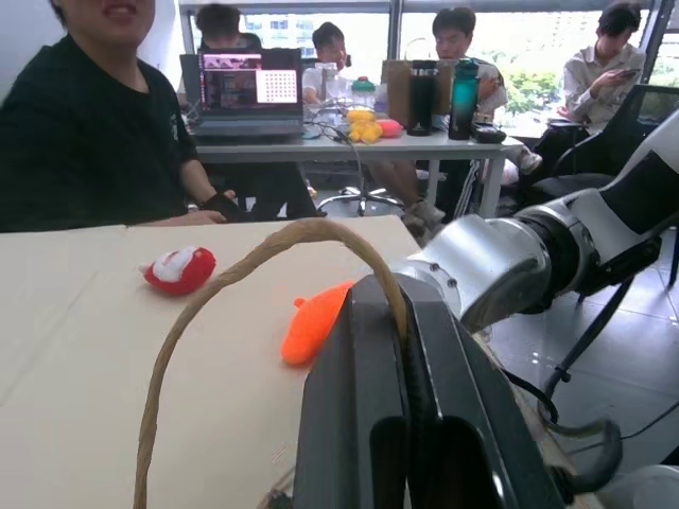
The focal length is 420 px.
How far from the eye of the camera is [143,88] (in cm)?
89.8

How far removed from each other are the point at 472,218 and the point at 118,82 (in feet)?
2.83

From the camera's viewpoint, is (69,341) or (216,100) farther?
(216,100)

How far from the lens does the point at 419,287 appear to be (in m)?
0.08

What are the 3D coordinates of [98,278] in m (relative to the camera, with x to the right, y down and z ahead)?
(-0.307, 0.028, 0.527)

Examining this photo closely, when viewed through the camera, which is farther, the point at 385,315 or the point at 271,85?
the point at 271,85

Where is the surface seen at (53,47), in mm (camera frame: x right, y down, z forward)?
(-571, -418, 825)

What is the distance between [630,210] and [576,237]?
0.134 feet

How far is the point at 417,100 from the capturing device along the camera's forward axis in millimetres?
1145

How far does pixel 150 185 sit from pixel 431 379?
945 mm

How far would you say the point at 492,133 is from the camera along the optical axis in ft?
3.57

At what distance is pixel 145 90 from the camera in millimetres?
900

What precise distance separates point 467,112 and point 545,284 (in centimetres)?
93.2

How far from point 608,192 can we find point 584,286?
0.07 m

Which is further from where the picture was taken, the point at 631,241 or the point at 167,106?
the point at 167,106

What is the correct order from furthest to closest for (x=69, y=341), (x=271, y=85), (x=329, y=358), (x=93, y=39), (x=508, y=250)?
(x=271, y=85) → (x=93, y=39) → (x=69, y=341) → (x=508, y=250) → (x=329, y=358)

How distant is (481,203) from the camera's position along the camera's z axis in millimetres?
1211

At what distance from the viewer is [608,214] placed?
0.969 feet

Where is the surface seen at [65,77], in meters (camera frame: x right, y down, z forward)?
(-0.540, -0.352, 0.813)

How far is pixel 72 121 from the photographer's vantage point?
31.92 inches

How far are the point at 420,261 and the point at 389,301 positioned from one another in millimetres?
180

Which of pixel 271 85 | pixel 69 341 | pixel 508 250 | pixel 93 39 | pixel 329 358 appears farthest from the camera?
pixel 271 85

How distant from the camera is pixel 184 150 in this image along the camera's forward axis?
1.00 meters
